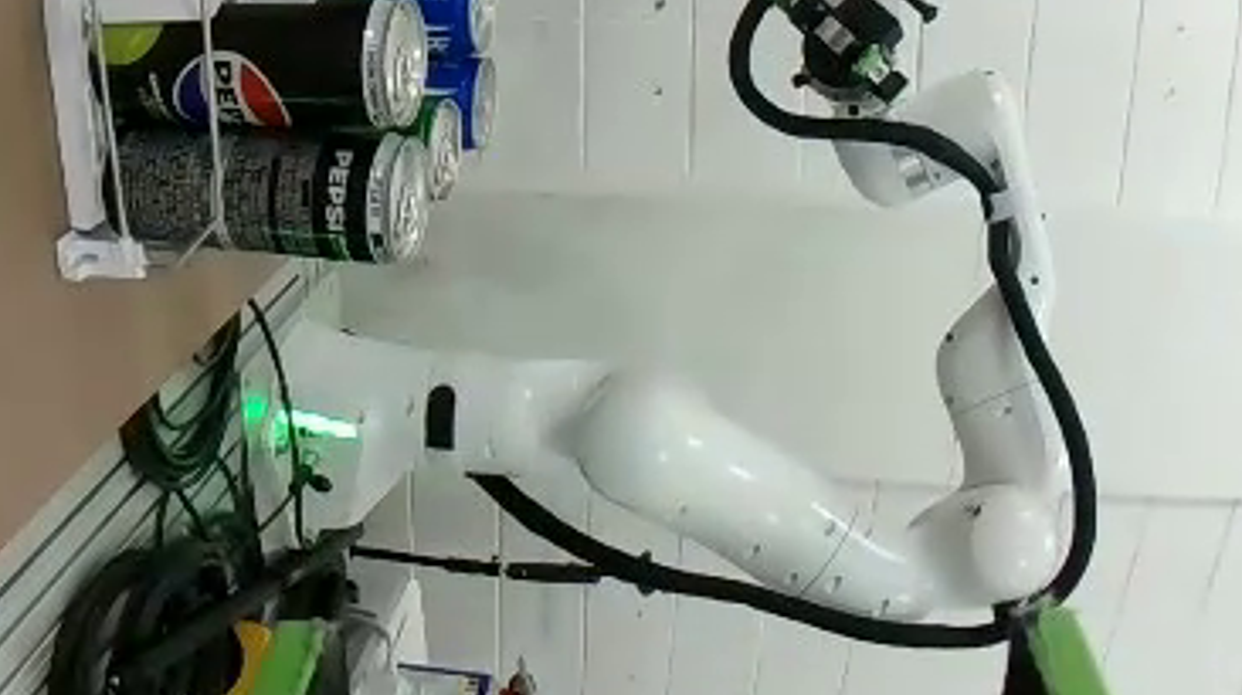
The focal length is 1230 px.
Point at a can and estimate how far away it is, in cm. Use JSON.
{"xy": [307, 55], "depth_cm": 47.3}
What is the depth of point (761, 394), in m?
2.043
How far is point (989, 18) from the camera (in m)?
1.816
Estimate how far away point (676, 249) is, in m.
2.020
